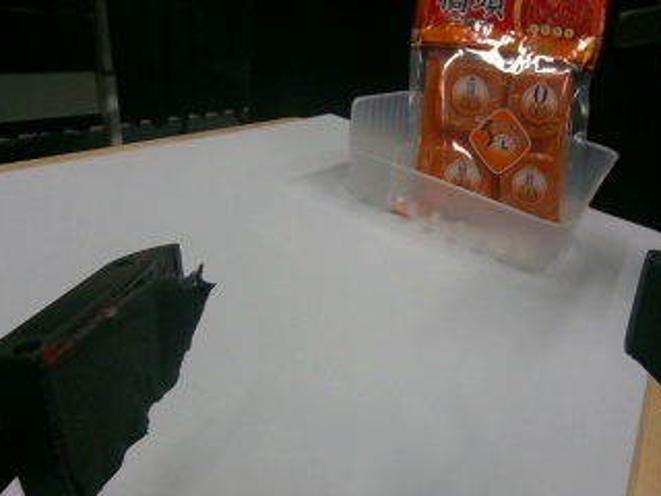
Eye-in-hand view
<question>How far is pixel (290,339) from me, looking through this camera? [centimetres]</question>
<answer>About 27.2 cm.</answer>
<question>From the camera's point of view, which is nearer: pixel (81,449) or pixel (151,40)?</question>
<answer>Pixel (81,449).</answer>
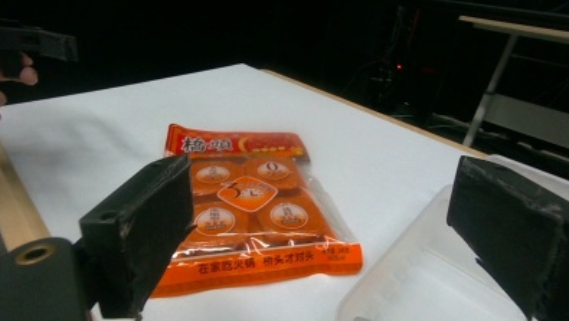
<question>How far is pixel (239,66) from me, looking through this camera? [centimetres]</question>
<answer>About 76.8 cm.</answer>
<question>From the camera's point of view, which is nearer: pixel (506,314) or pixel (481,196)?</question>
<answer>Pixel (481,196).</answer>
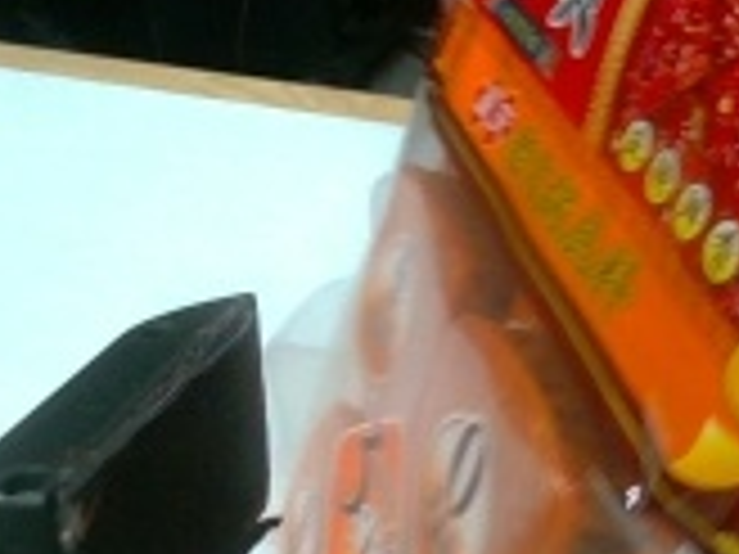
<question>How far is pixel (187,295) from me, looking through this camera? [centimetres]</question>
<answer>About 45.6 cm.</answer>
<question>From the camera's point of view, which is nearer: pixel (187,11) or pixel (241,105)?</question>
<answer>Pixel (241,105).</answer>
